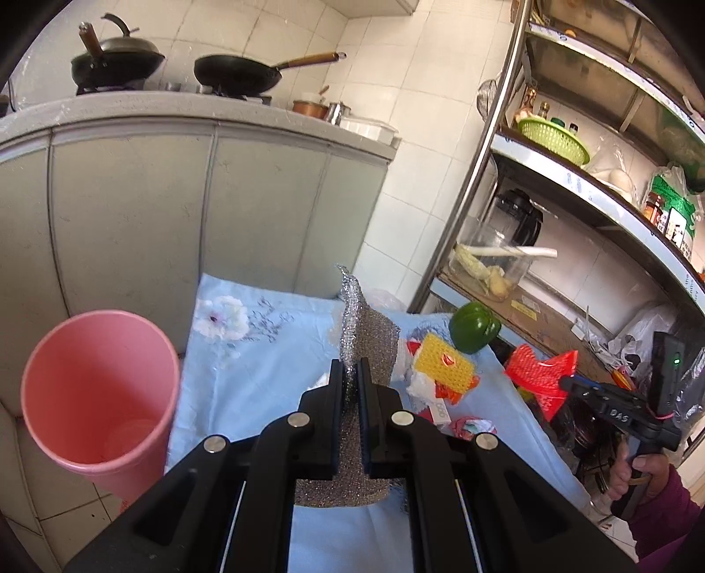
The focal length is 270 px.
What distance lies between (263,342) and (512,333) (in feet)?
1.78

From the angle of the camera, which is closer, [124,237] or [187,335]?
[124,237]

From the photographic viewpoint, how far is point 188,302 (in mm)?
676

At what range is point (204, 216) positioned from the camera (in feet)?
1.92

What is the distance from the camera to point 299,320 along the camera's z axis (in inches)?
15.28

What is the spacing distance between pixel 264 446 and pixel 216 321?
30.6cm

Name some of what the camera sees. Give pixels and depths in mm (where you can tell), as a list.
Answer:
- pink bin (98, 388)
- blue cloth (265, 352): 322 mm
- silver mesh scrubber (368, 343)

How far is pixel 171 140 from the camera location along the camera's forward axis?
0.41m

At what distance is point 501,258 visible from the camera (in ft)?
2.17

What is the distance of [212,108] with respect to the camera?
420mm

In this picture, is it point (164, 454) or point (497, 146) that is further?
point (497, 146)

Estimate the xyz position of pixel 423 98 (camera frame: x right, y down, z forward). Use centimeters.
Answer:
(30.0, -82.9, 86.5)

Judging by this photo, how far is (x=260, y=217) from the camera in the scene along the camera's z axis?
729mm

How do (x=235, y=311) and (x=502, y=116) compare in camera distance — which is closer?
(x=235, y=311)

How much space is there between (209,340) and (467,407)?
0.36 m

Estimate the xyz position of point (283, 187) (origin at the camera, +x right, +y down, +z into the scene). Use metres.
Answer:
(-0.195, -0.325, 0.730)

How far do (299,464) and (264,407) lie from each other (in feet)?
0.72

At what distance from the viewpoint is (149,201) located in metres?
0.44
